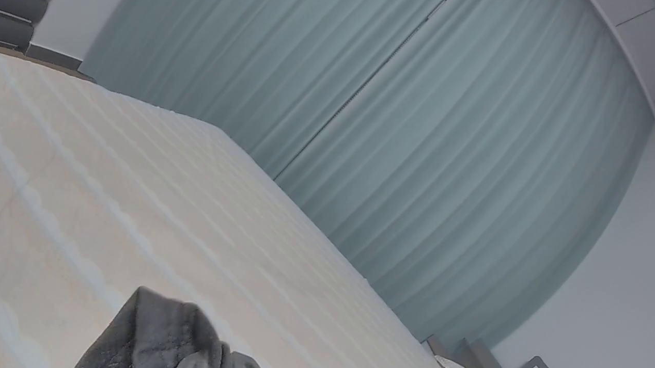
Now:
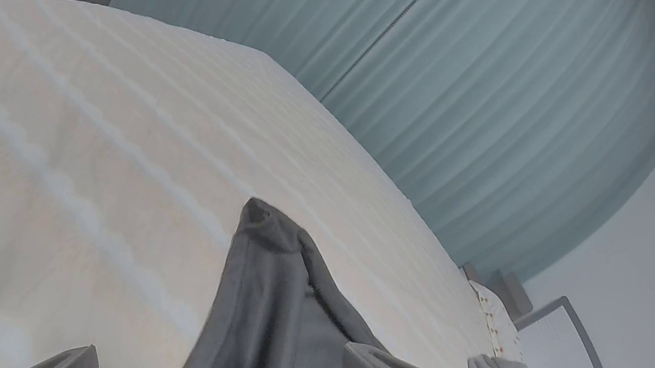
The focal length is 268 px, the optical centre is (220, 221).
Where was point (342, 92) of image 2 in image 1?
[298, 168]
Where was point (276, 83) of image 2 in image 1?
[222, 158]
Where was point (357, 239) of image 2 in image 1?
[290, 351]
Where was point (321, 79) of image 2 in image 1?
[277, 155]
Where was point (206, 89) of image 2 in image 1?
[115, 163]
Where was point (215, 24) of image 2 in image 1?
[178, 95]
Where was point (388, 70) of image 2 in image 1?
[344, 147]
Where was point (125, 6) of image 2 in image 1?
[88, 70]
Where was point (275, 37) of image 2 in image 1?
[233, 112]
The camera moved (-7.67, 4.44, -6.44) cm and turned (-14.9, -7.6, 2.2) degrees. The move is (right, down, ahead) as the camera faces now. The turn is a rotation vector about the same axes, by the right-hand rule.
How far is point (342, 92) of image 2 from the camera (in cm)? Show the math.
Match in image 1: (298, 168)
Lens distortion: too large to triangulate
Estimated depth: about 121.5 cm
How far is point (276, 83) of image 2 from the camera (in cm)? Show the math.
Match in image 1: (222, 158)
Lens distortion: too large to triangulate
Estimated depth: about 74.0 cm
